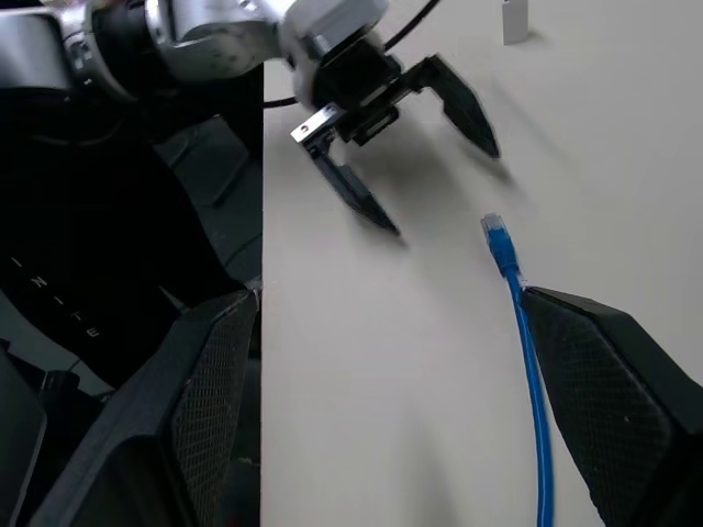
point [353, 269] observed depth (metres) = 0.268
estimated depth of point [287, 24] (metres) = 0.213
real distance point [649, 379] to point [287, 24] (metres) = 0.216
